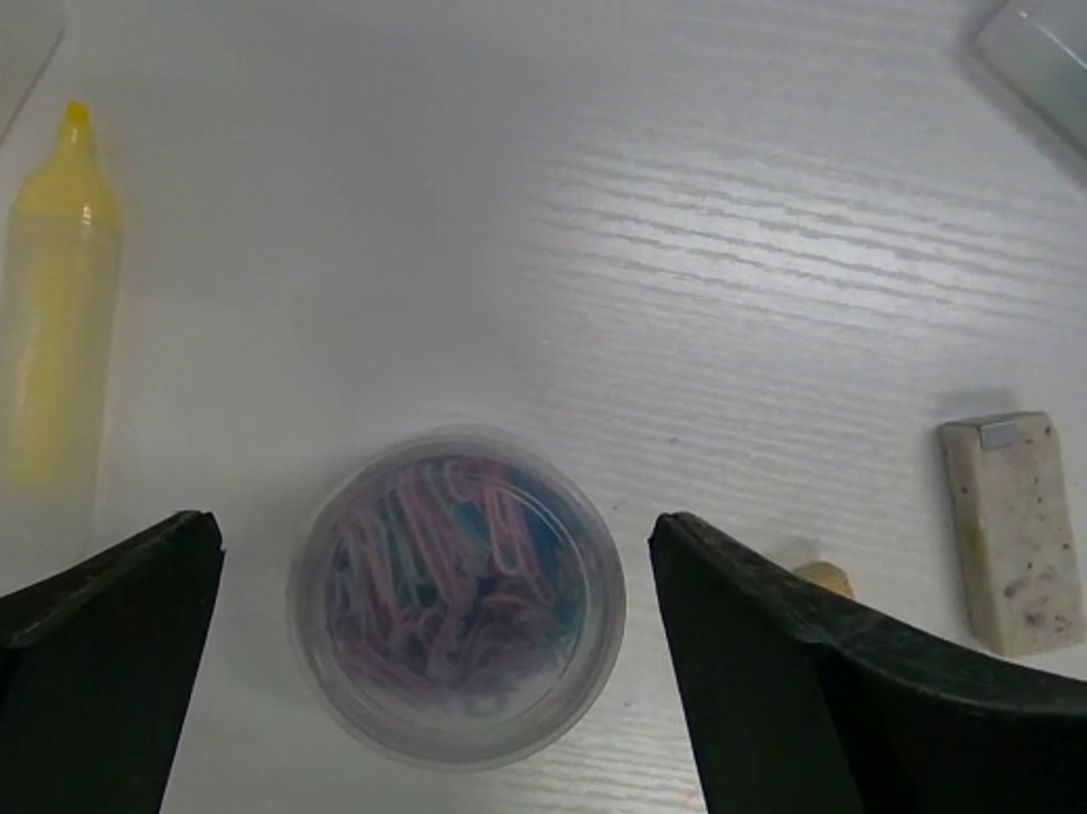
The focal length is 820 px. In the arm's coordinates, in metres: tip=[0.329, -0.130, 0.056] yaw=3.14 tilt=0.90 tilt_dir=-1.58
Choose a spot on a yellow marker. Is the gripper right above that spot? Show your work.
Yellow marker: pixel (61, 268)
Where the gripper would land: (432, 527)
Gap right in the image: about -0.082 m
Gap up in the image: about 0.055 m
Image right, in the arm's axes = (cos(yaw), sin(yaw)) = (cos(3.14), sin(3.14)) = (-1.000, 0.002)
Image up, in the arm's axes = (-sin(yaw), cos(yaw)) = (-0.002, -1.000)
Move = gap right * image right + gap up * image up = -0.082 * (-1.000, 0.002) + 0.055 * (-0.002, -1.000) = (0.082, -0.055) m
Target = tip + move = (0.329, -0.130) + (0.082, -0.055) = (0.411, -0.185) m
Length of the move = sqrt(0.082^2 + (-0.055)^2) = 0.099 m
Lined up (within 0.02 m)? 0.099 >= 0.02, so no
